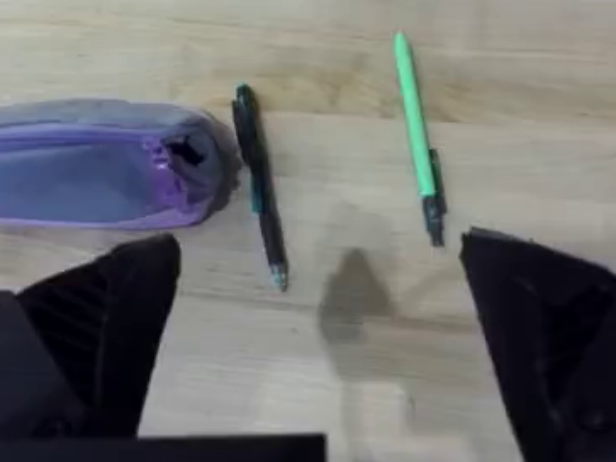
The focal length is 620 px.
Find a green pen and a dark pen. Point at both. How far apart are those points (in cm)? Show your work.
Green pen: pixel (416, 135), depth: about 40.7 cm
Dark pen: pixel (260, 209), depth: about 42.1 cm
Gap in the image plane: about 11.5 cm
Depth gap = 42.1 - 40.7 = 1.4 cm
Total distance = sqrt(gap in the image plane^2 + depth gap^2) = sqrt(11.5^2 + 1.4^2) = 11.6 cm
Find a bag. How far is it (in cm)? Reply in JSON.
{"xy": [56, 162], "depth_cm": 36.5}
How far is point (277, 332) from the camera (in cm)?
41.4
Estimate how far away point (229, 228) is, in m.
0.430
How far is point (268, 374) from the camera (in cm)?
41.1
